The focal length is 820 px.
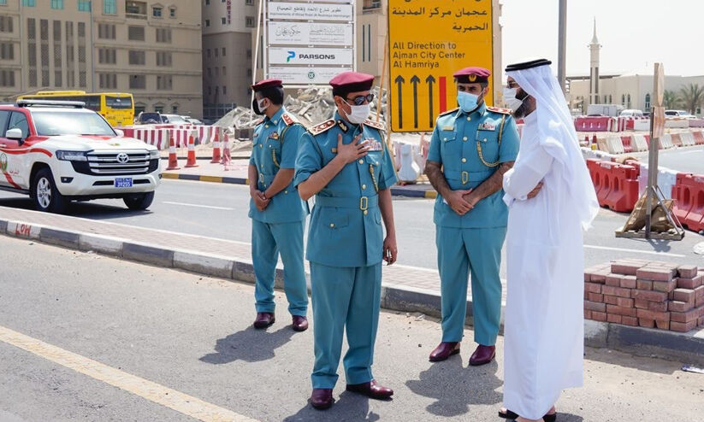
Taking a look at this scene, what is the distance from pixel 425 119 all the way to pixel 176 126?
1060 inches

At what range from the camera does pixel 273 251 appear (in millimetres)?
6359

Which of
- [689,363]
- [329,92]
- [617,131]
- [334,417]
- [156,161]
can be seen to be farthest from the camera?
[617,131]

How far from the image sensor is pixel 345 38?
3438cm

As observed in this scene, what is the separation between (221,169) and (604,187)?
12.6 metres

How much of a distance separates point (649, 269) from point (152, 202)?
459 inches

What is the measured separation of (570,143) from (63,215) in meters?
10.00

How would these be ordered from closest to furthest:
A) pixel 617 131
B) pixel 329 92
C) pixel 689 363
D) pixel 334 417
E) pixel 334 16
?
pixel 334 417
pixel 689 363
pixel 334 16
pixel 329 92
pixel 617 131

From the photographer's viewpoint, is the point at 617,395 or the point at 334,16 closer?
the point at 617,395

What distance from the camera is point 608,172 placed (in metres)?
14.5

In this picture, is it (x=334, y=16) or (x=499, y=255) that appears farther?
(x=334, y=16)

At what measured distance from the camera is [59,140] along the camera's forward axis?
1319 cm

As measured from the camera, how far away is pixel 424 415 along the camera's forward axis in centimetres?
440

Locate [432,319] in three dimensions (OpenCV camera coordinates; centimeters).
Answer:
(63, 84, 643)

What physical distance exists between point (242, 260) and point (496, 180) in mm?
3426

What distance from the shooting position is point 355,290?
15.2 feet

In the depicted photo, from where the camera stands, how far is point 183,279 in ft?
26.1

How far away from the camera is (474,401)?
463 cm

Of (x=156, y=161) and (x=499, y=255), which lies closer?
(x=499, y=255)

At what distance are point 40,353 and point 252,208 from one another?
6.00ft

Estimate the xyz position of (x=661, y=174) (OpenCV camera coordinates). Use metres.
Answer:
(4.86, -0.57, 12.95)

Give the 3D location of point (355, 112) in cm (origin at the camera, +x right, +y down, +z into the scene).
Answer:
(2, -53, 439)

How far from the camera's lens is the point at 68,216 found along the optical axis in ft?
39.4
